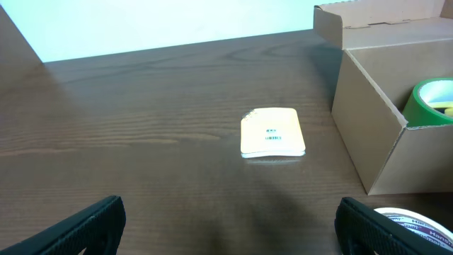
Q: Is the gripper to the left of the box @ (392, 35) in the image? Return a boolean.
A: True
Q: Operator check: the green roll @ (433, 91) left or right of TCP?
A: Right
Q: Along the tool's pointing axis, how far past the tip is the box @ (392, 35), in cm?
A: 25.4 centimeters
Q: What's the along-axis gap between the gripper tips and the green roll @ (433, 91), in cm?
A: 20.3 centimeters
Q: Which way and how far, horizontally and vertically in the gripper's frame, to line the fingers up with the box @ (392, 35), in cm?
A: Right 21.7 centimeters; up 5.0 centimeters
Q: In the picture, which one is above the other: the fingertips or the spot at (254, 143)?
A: The spot at (254, 143)
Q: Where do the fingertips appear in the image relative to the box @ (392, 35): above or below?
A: Below
